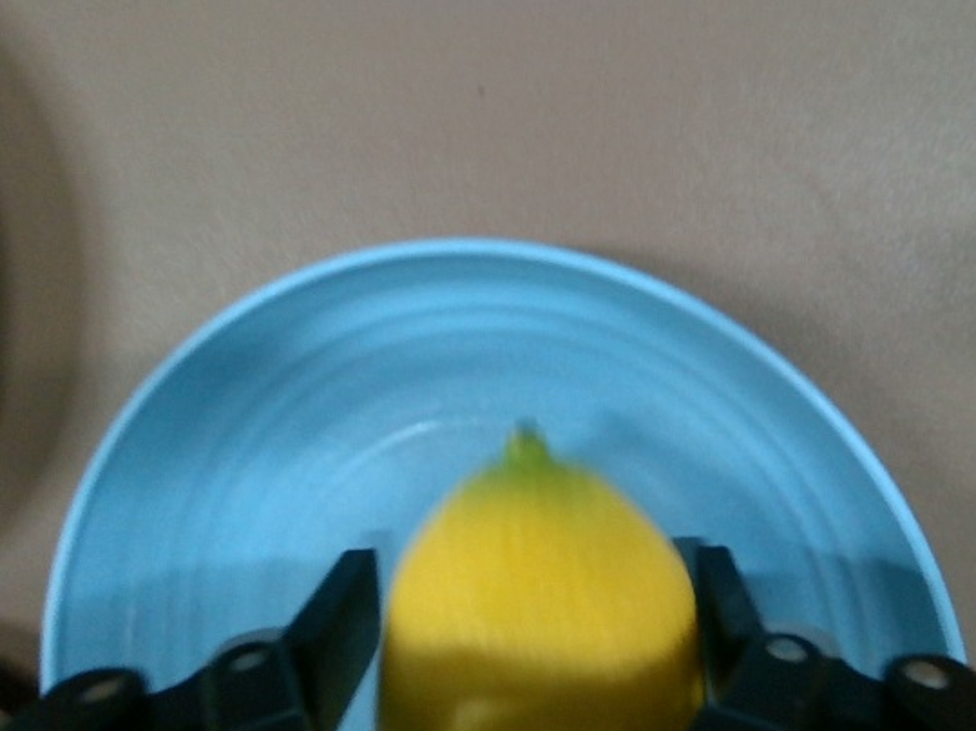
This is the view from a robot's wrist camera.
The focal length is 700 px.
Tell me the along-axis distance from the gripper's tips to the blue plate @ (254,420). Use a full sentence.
The gripper's remaining advance to be level with the blue plate @ (254,420) is 0.008 meters.
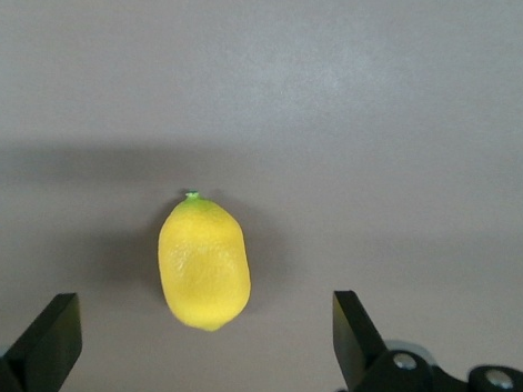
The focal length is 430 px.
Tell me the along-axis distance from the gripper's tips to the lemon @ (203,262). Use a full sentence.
The gripper's remaining advance to be level with the lemon @ (203,262) is 0.088 meters.
